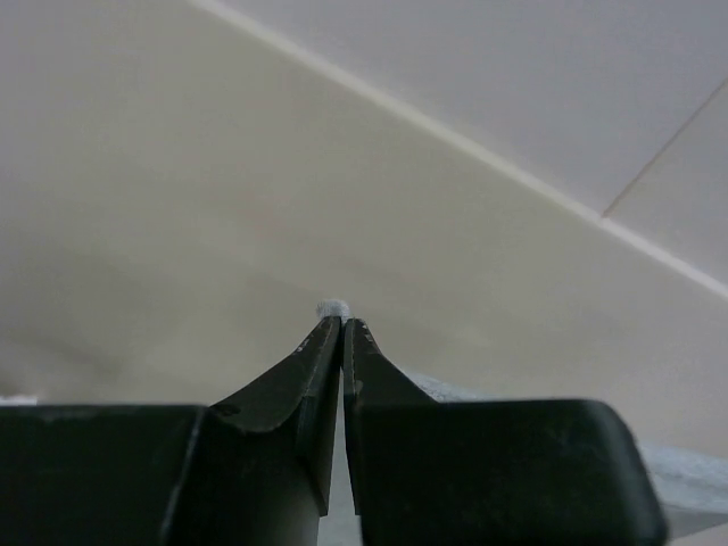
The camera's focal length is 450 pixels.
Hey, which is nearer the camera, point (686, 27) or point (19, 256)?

point (686, 27)

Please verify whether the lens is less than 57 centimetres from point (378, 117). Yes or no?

yes

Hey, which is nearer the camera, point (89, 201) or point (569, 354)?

point (89, 201)

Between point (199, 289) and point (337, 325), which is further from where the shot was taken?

point (199, 289)

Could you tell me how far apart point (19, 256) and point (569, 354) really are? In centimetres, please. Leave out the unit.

61.9

